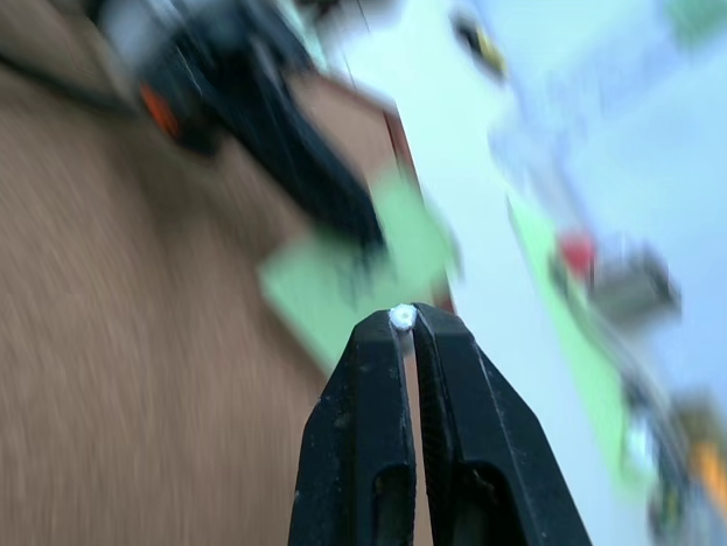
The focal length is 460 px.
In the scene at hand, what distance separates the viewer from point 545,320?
42.6 centimetres

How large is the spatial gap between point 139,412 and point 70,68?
16.3 centimetres

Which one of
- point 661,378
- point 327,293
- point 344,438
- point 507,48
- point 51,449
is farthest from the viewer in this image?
point 507,48

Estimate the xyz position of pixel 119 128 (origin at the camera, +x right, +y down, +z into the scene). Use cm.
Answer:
(-11.3, -6.7, 21.0)

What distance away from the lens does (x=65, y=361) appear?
0.490 feet

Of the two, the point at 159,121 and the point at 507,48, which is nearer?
the point at 159,121

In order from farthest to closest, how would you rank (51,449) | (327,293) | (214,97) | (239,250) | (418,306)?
(239,250) > (327,293) > (214,97) > (51,449) > (418,306)

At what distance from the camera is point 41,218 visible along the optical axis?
167mm

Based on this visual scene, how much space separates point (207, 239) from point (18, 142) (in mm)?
80

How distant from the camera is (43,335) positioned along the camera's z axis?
149 mm

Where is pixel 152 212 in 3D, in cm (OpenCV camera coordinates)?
(-9.2, -2.6, 19.8)

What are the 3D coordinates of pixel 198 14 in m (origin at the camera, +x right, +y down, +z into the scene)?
(-0.055, -0.087, 0.153)

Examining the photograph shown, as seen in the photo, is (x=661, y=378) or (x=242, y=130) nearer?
(x=242, y=130)

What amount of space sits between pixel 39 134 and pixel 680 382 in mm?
641

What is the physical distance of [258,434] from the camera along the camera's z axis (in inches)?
7.09

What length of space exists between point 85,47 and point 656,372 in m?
0.626

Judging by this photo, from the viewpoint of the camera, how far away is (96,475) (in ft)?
0.457

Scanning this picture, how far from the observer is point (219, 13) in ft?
0.508

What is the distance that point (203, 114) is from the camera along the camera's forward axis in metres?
0.168

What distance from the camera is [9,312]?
0.146 metres

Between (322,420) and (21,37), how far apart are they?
0.769ft

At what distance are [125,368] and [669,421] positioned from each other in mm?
554

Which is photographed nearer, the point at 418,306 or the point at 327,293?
the point at 418,306
